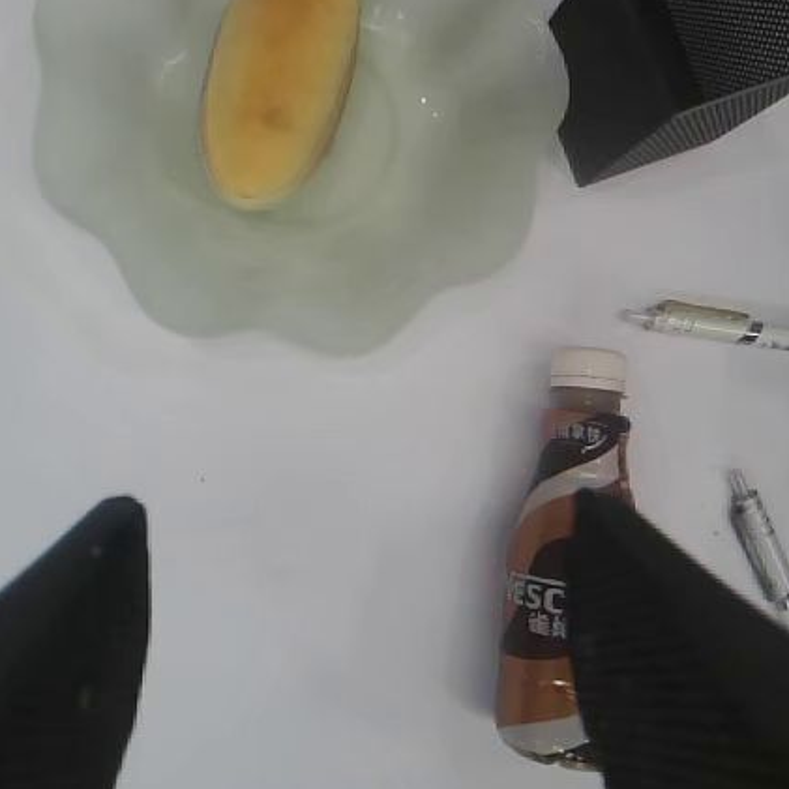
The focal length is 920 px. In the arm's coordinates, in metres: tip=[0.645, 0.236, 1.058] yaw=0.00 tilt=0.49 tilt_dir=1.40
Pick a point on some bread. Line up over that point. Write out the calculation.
Bread: at (280, 64)
Going straight down, the gripper lands at: (288, 461)
Gap right in the picture ≈ -0.008 m
Gap up in the picture ≈ 0.157 m
Picture right, in the arm's axes = (cos(yaw), sin(yaw)) = (cos(0.00), sin(0.00)) = (1.000, 0.000)
Picture up, in the arm's axes = (-sin(yaw), cos(yaw)) = (0.000, 1.000)
Move = gap right · picture right + gap up · picture up = -0.008 · (1.000, 0.000) + 0.157 · (0.000, 1.000) = (-0.008, 0.157) m
Target = tip + move = (0.645, 0.236) + (-0.008, 0.157) = (0.637, 0.393) m
Length of the move = √((-0.008)² + 0.157²) = 0.157 m
Already lined up (within 0.02 m)? 0.157 ≥ 0.02, so no
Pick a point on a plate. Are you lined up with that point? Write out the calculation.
Plate: at (119, 145)
Going straight down, the gripper lands at: (288, 461)
Gap right in the picture ≈ -0.076 m
Gap up in the picture ≈ 0.135 m
Picture right, in the arm's axes = (cos(yaw), sin(yaw)) = (cos(0.00), sin(0.00)) = (1.000, 0.000)
Picture up, in the arm's axes = (-sin(yaw), cos(yaw)) = (0.000, 1.000)
Move = gap right · picture right + gap up · picture up = -0.076 · (1.000, 0.000) + 0.135 · (0.000, 1.000) = (-0.076, 0.135) m
Target = tip + move = (0.645, 0.236) + (-0.076, 0.135) = (0.569, 0.371) m
Length of the move = √((-0.076)² + 0.135²) = 0.155 m
Lined up (within 0.02 m)? 0.155 ≥ 0.02, so no
